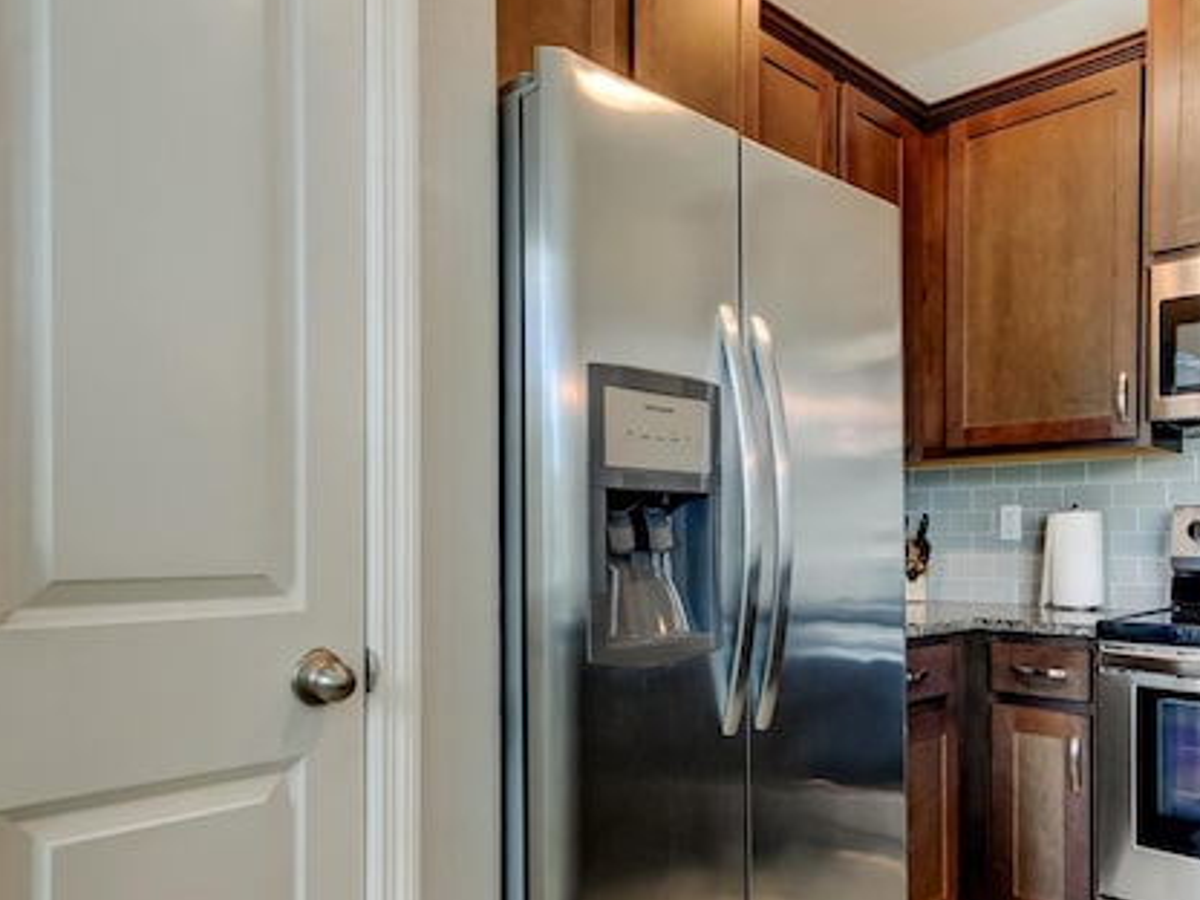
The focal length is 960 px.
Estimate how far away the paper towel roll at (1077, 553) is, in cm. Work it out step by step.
Endpoints: (1073, 508), (1073, 611)
True span: about 30.0 cm
Span in the image = 611 - 508 = 103 px
Distance = focal length * true span / span in the image = 960 * 30.0 / 103 = 279.6 cm
